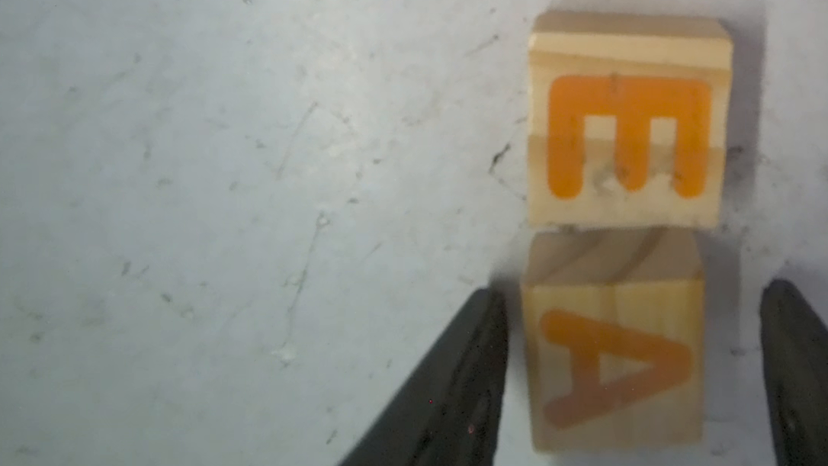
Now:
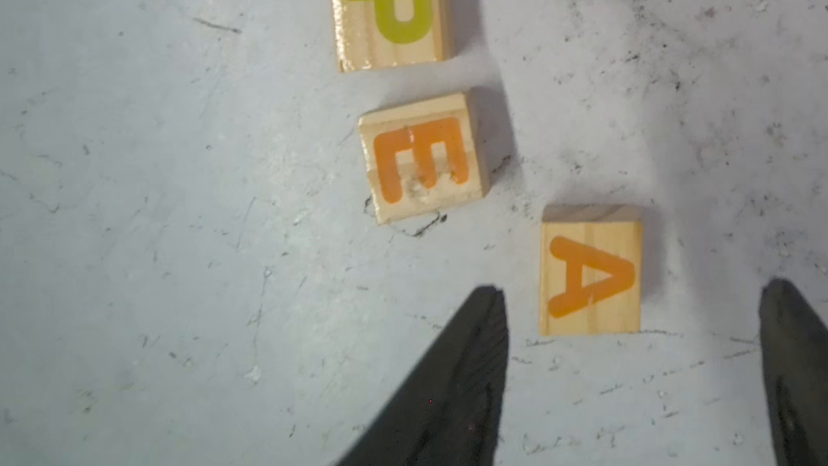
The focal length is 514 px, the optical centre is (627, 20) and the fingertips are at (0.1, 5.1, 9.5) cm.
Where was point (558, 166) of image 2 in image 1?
[814, 184]
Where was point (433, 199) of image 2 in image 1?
[633, 210]
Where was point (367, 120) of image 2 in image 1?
[545, 42]
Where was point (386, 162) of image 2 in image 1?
[566, 128]
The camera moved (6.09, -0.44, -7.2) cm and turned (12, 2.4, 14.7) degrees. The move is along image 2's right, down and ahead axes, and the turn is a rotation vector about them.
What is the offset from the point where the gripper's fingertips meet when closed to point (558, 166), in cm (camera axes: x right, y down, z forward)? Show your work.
In image 1: (814, 184)
Lens distortion: small
With the camera's turn undone = (814, 184) rotated by (-12, -2.4, -14.7) degrees = (856, 252)
Parallax in x = 856 - 558 = 298 px
Pixels from centre = 856 - 627 = 229 px
Depth = (focal length * move right - pixels from centre * move ahead) / parallax = (514 * 6.09 - 229 * (-7.2)) / 298 = (3130.26 - (-1648.8)) / 298 = 4779.06 / 298 = 16.0 cm
Right of the camera ~ -2.2 cm
Down from the camera ~ 4.2 cm
From the fingertips = (right, down, depth) - fingertips = (-2.2, 4.2, 16.0) - (0.1, 5.1, 9.5) = (-2.3, -0.9, 6.5) cm
Would closing now pinch that exact spot? no
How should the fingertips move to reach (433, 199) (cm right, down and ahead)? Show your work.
In image 1: (633, 210)
Lens distortion: small
With the camera's turn undone = (633, 210) rotated by (-12, -2.4, -14.7) degrees = (679, 337)
Parallax in x = 679 - 433 = 246 px
Pixels from centre = 679 - 627 = 52 px
Depth = (focal length * move right - pixels from centre * move ahead) / parallax = (514 * 6.09 - 52 * (-7.2)) / 246 = (3130.26 - (-374.4)) / 246 = 3504.66 / 246 = 14.2 cm
Right of the camera ~ -5.4 cm
Down from the camera ~ 4.6 cm
From the fingertips = (right, down, depth) - fingertips = (-5.4, 4.6, 14.2) - (0.1, 5.1, 9.5) = (-5.5, -0.5, 4.7) cm
Would closing now pinch that exact spot? no
